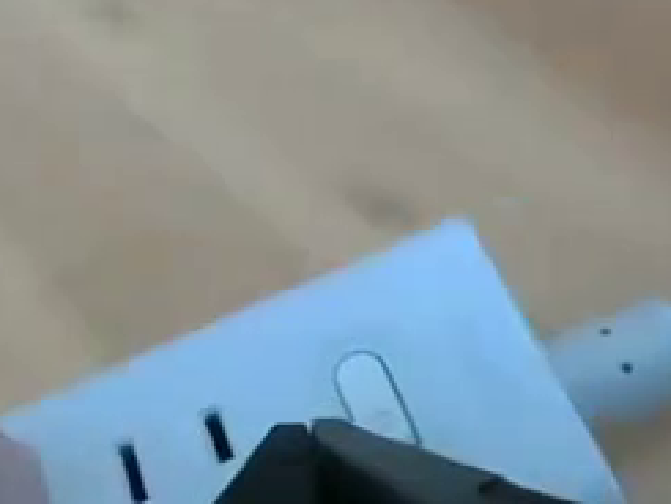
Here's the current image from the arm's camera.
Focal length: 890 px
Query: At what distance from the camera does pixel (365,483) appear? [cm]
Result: 8.4 centimetres
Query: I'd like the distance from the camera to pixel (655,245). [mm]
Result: 155 millimetres
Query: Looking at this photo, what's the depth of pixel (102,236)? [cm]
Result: 17.6 centimetres
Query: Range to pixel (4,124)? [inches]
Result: 7.7 inches
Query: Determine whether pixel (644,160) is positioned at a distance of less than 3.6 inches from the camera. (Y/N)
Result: N
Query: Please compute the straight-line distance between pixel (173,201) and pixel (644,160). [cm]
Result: 8.7 centimetres
